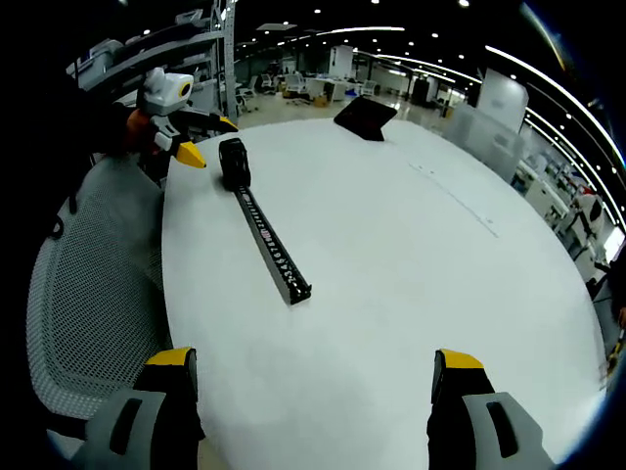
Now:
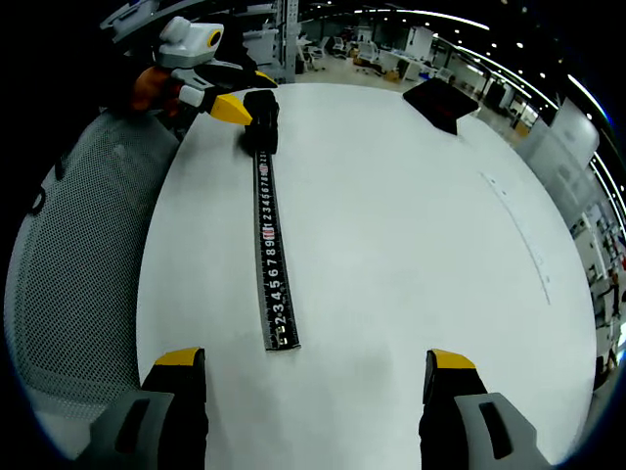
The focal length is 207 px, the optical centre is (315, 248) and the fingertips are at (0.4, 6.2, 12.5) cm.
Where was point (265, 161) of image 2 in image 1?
[245, 192]
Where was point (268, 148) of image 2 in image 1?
[244, 183]
